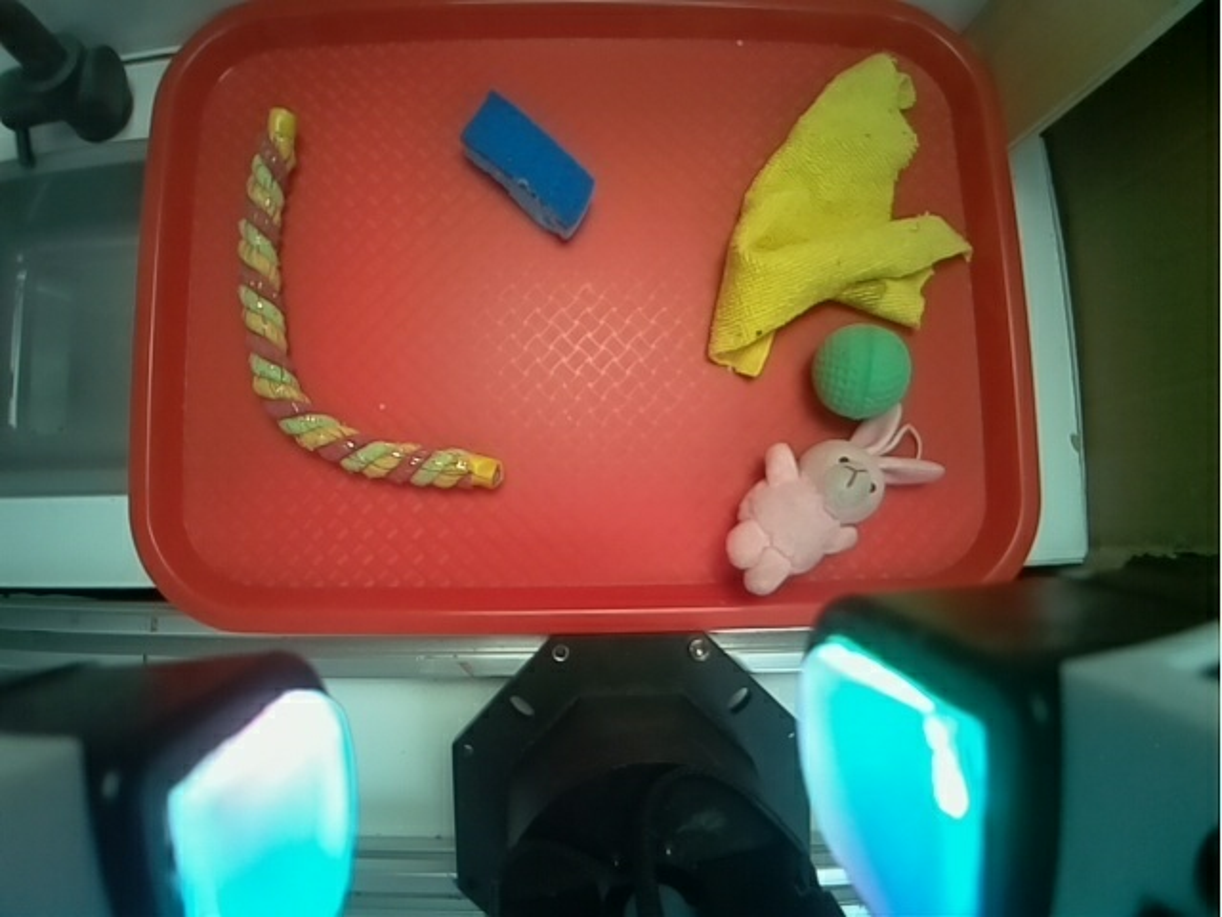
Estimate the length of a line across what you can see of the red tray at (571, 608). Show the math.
Real size ≈ 41.7 cm
Edges: (140, 317), (1022, 317)
Size in pixels = 1022 − 140 = 882 px
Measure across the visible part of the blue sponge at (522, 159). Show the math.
Real size ≈ 7.2 cm
Edges: (474, 113), (583, 218)
Size in pixels = √((583 − 474)² + (218 − 113)²) = 151 px
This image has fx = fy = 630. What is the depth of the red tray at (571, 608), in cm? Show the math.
Depth = focal length × real size / size in pixels = 630 × 41.7 / 882 = 29.8 cm
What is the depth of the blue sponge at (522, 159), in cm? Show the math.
Depth = focal length × real size / size in pixels = 630 × 7.2 / 151 = 30.0 cm
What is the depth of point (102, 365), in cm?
30.8
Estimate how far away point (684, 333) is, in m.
0.297
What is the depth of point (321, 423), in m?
0.290
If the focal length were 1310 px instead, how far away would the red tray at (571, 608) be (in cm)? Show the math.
Depth = focal length × real size / size in pixels = 1310 × 41.7 / 882 = 61.9 cm
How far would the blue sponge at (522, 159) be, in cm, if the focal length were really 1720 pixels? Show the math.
Depth = focal length × real size / size in pixels = 1720 × 7.2 / 151 = 82.0 cm
